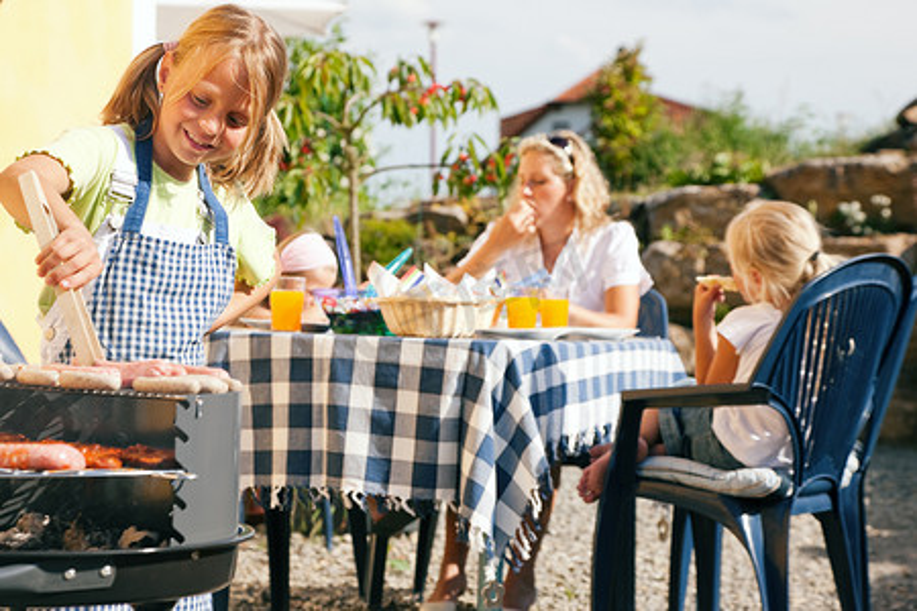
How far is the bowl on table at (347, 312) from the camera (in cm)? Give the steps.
Endpoints: (314, 291), (389, 334)
True size ≈ 22.6 cm
Size in pixels = sqrt((389 - 314)^2 + (334 - 291)^2) = 86 px
Focal length ≈ 1250 px
Depth = focal length * true size / size in pixels = 1250 * 22.6 / 86 = 328.5 cm
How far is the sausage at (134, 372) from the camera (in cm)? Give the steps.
Endpoints: (94, 365), (175, 363)
True size ≈ 11.5 cm
Size in pixels = sqrt((175 - 94)^2 + (365 - 363)^2) = 81 px
Depth = focal length * true size / size in pixels = 1250 * 11.5 / 81 = 177.5 cm
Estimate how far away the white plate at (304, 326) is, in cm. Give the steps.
Endpoints: (238, 323), (330, 328)
True size ≈ 26.3 cm
Size in pixels = sqrt((330 - 238)^2 + (328 - 323)^2) = 92 px
Depth = focal length * true size / size in pixels = 1250 * 26.3 / 92 = 357.3 cm
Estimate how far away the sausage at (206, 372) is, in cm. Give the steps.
Endpoints: (185, 368), (229, 375)
True size ≈ 6.5 cm
Size in pixels = sqrt((229 - 185)^2 + (375 - 368)^2) = 45 px
Depth = focal length * true size / size in pixels = 1250 * 6.5 / 45 = 180.6 cm
